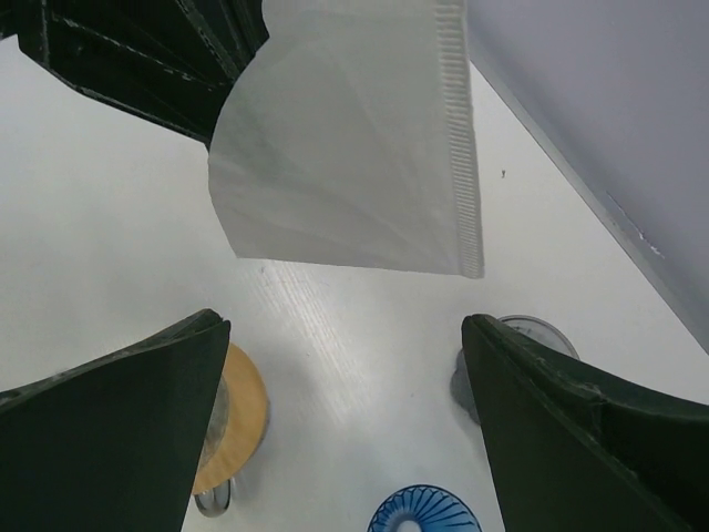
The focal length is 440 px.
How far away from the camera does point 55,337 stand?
448 mm

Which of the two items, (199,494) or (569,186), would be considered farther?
(569,186)

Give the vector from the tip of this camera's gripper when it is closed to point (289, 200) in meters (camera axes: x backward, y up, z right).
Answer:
(-0.015, 0.042, -0.021)

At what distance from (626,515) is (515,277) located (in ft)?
1.517

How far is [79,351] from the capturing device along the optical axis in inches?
17.51

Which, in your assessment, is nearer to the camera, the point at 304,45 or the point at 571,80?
the point at 304,45

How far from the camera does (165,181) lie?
521mm

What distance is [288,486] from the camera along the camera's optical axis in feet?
1.352

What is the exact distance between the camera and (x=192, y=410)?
0.115 meters

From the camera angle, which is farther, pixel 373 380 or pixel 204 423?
pixel 373 380

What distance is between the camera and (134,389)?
8.5cm

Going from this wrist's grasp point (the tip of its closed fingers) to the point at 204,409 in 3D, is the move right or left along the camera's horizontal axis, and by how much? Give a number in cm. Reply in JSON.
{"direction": "left", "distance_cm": 4.0}

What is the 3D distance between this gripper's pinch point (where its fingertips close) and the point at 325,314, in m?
0.328

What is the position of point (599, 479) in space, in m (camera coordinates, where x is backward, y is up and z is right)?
(-0.067, -0.034, 0.039)

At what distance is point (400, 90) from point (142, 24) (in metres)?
0.079

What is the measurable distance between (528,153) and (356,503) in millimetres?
463

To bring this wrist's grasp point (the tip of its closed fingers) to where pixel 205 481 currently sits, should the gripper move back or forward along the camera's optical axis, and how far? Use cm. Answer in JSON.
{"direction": "forward", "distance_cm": 16.6}

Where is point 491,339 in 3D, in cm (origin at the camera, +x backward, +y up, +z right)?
(-11.8, -2.1, 3.8)

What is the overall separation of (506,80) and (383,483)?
21.33 inches

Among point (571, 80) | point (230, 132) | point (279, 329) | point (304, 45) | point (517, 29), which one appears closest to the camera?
point (304, 45)

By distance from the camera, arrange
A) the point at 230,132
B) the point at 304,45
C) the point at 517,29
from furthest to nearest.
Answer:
1. the point at 517,29
2. the point at 230,132
3. the point at 304,45

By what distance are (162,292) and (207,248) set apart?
0.222 feet

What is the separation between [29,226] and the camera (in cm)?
49.0

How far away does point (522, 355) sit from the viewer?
99 mm

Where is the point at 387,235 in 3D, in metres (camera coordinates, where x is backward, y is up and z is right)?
(-0.164, 0.010, 0.013)

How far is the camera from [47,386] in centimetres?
7.7

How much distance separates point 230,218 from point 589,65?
1.627 ft
